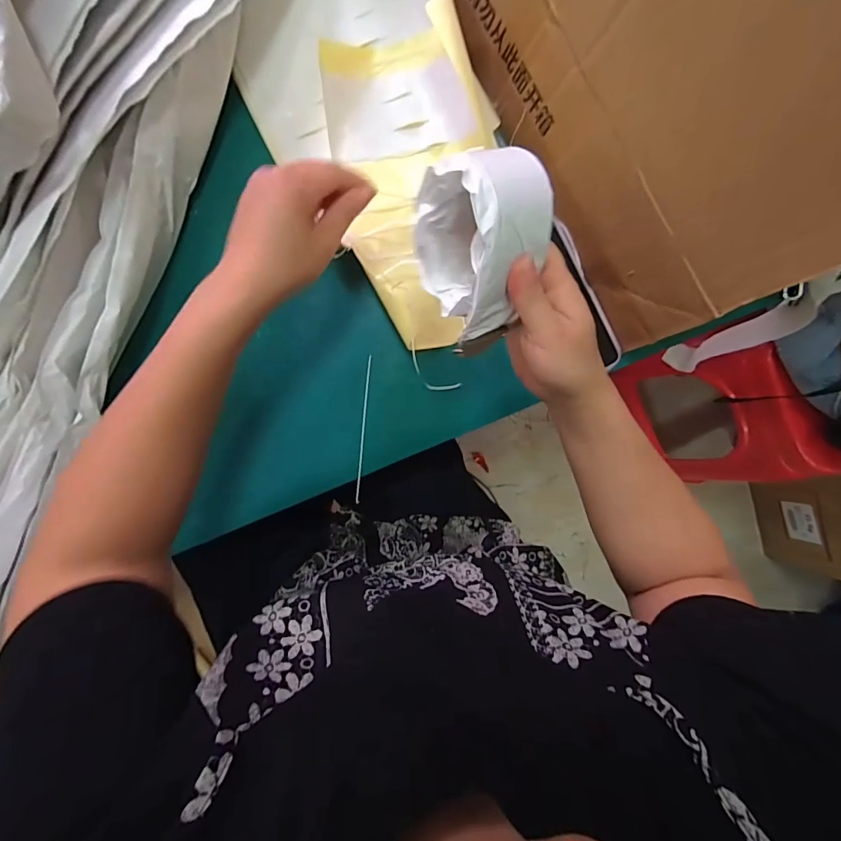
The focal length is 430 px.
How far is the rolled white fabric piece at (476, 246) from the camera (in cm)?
26.8
